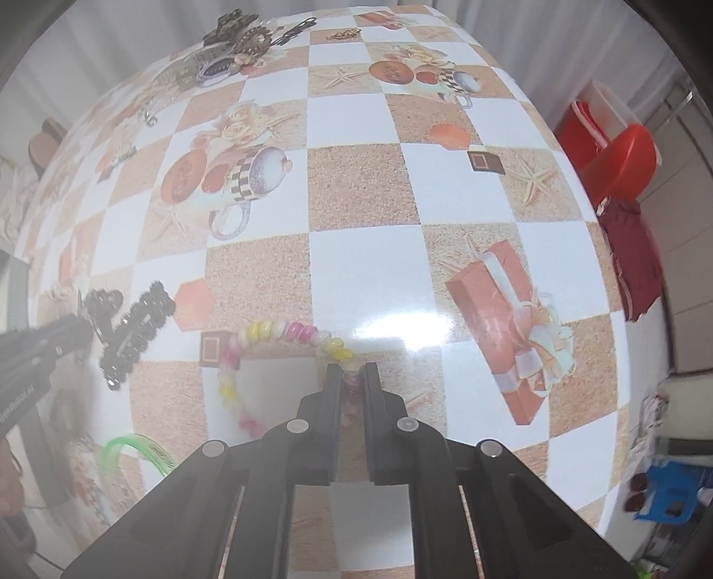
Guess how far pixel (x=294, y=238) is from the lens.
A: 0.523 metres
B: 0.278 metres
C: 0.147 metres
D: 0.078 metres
C: 0.147 metres
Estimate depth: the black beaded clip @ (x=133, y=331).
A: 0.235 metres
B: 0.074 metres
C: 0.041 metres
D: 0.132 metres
D: 0.132 metres
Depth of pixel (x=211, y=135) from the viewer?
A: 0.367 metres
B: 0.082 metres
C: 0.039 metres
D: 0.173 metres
D: 0.173 metres
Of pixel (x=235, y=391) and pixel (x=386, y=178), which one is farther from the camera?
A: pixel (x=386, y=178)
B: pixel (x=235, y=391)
A: pixel (x=386, y=178)
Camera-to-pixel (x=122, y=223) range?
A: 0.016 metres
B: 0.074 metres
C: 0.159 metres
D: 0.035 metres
C: 0.159 metres
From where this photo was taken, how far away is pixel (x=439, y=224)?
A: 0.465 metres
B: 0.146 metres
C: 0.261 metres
B: 0.146 metres
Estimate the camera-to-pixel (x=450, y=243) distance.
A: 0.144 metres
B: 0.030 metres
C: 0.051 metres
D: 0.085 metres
A: 0.144 metres
